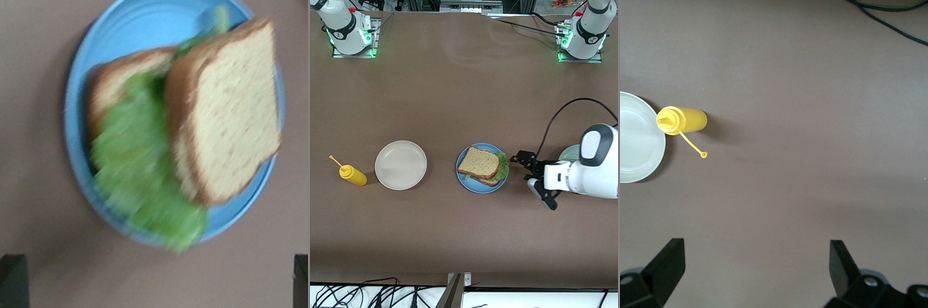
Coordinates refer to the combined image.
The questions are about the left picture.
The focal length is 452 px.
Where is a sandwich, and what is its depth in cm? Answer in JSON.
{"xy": [222, 111], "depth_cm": 30.0}
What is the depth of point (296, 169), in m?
0.46
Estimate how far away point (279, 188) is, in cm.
44.6
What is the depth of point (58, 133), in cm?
31.1
